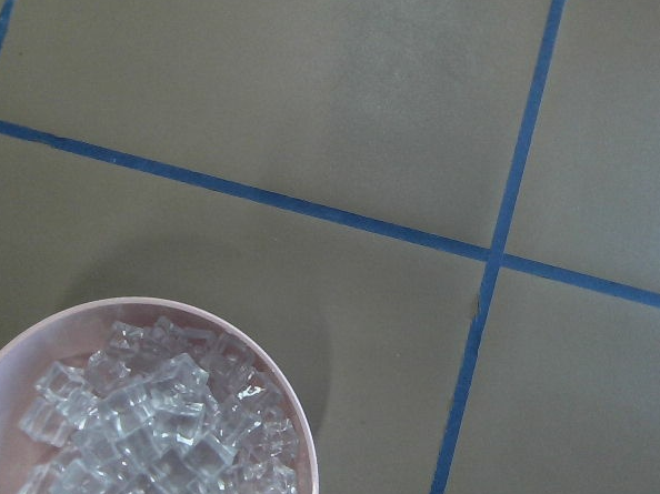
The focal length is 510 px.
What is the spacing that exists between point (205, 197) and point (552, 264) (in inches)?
10.26

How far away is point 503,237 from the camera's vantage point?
1.240 feet

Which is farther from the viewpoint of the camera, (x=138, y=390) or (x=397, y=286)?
(x=397, y=286)

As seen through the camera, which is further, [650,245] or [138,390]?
[650,245]

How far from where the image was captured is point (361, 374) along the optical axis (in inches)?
14.54

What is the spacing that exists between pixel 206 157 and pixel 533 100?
0.250 m

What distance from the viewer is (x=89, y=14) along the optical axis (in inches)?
15.45

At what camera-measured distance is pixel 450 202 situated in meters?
0.380

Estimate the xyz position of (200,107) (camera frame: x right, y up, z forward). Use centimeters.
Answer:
(-9.7, 10.5, 38.6)

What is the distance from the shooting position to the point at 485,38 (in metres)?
0.391

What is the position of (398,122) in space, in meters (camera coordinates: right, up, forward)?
(0.051, 0.093, 0.385)

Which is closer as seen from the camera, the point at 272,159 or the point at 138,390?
the point at 138,390

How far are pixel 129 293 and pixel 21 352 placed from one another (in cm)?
9.5

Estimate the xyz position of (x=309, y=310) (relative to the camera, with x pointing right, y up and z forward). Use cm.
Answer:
(-1.5, -4.6, 37.3)

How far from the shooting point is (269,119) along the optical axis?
1.265 ft

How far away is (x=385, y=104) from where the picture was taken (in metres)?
0.387

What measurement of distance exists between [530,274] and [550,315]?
0.108 ft

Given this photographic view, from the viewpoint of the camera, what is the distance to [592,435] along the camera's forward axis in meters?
0.366

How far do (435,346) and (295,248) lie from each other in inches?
4.90

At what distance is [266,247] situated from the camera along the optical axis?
1.237ft

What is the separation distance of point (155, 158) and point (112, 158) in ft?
0.102
